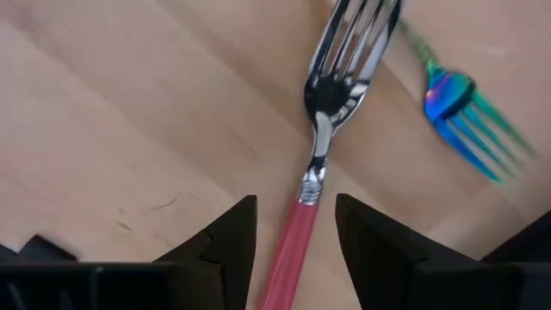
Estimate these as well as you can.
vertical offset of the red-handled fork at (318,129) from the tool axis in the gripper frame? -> up by 2.5 cm
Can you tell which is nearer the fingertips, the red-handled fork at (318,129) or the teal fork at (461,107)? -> red-handled fork
